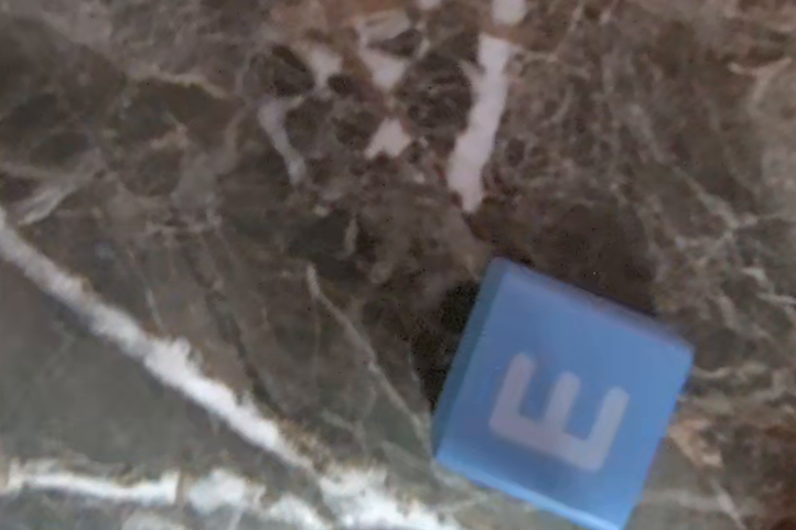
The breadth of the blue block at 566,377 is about 32 millimeters.
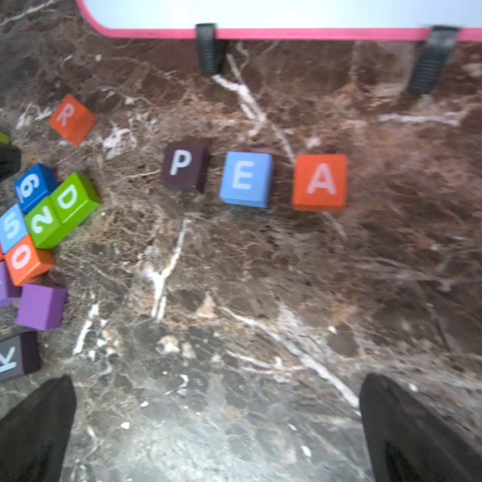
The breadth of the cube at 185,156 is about 32 millimeters.
